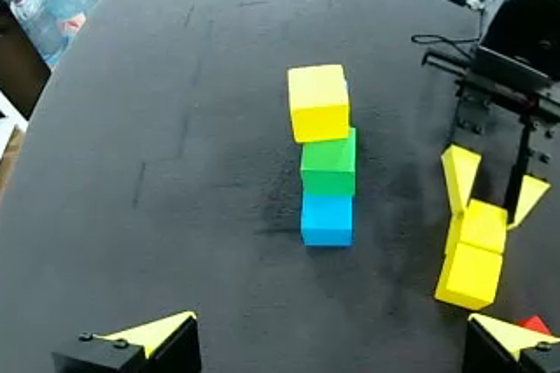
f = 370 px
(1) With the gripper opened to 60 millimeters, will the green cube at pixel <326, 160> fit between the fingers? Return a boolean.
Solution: True
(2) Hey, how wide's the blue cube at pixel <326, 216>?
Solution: 30 millimeters.
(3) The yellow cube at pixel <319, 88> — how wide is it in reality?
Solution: 29 millimeters.
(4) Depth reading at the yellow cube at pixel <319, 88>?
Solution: 189 millimeters.
